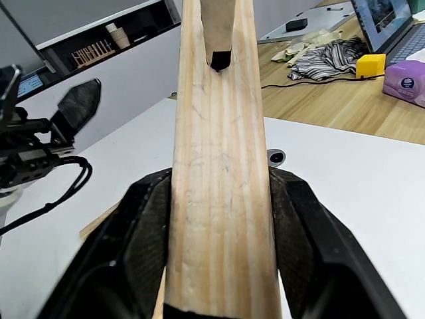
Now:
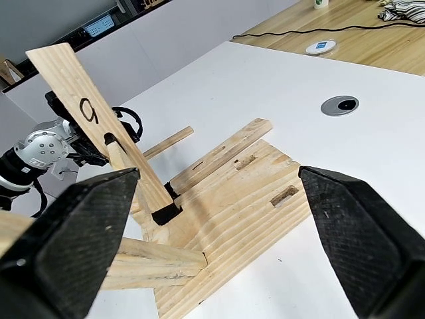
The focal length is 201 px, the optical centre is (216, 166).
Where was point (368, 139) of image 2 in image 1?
hidden
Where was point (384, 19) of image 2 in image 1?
[292, 78]
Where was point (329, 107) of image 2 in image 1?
hidden
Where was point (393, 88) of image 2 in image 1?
[309, 140]
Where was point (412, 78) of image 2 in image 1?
[322, 129]
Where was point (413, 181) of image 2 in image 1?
hidden
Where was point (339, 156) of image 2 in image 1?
hidden
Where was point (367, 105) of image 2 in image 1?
[292, 156]
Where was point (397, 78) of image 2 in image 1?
[310, 130]
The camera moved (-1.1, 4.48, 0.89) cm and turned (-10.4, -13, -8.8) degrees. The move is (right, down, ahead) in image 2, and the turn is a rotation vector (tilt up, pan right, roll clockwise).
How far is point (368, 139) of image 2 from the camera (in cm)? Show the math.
In image 1: hidden, so can't triangulate
Depth by eye ≈ 29.1 cm
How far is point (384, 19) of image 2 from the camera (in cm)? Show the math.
In image 1: (292, 78)
Lens distortion: too large to triangulate
Depth by eye ≈ 52.4 cm
